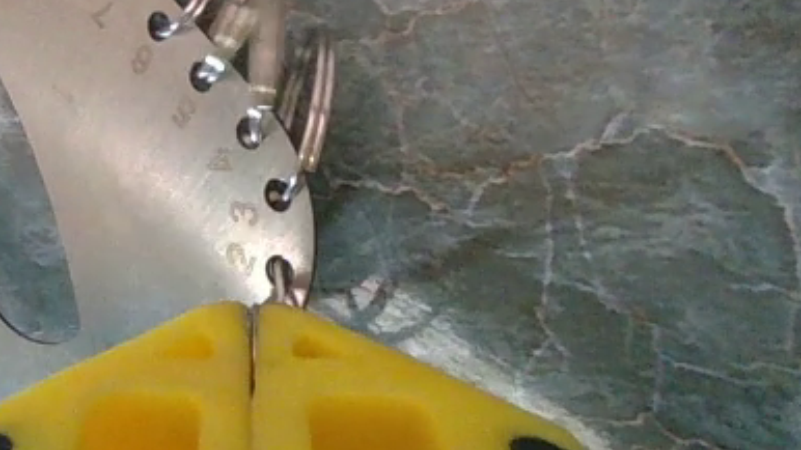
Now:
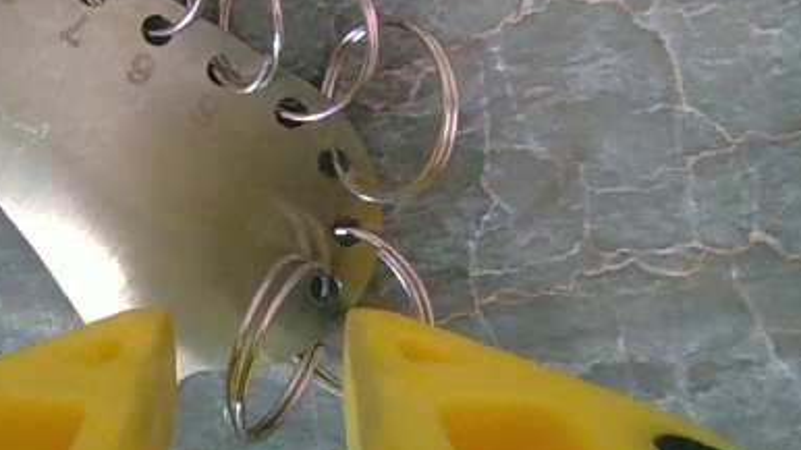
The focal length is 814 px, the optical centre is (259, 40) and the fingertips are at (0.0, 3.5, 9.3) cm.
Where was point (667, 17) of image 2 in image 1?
[790, 181]
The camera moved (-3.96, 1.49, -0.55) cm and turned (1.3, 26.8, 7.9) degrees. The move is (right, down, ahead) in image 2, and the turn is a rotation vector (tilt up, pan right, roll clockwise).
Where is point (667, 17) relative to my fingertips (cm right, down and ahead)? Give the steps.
Match in image 1: (790, 181)
Lens distortion: small
With the camera's turn undone = (790, 181) rotated by (-1.3, -26.8, -7.9) degrees = (363, 137)
Shift in x = 363 − 667 = -304 px
Pixels from centre = 363 − 259 = 104 px
Depth = (focal length × move right − pixels from centre × move ahead) / shift = (814 × (-3.96) − 104 × (-0.55)) / (-304) = (-3223.44 − (-57.2)) / (-304) = -3166.24 / (-304) = 10.4 cm
Right of the camera = (x − centre x) × depth / focal length = (667 − 259) × 10.4 / 814 = 5.2 cm
Down from the camera = (y − centre y) × depth / focal length = (17 − 40) × 10.4 / 814 = -0.3 cm
Offset = (right, down, depth) − fingertips = (5.2, -0.3, 10.4) − (0.0, 3.5, 9.3) = (5.2, -3.8, 1.1) cm
Would closing now pinch that exact spot? no
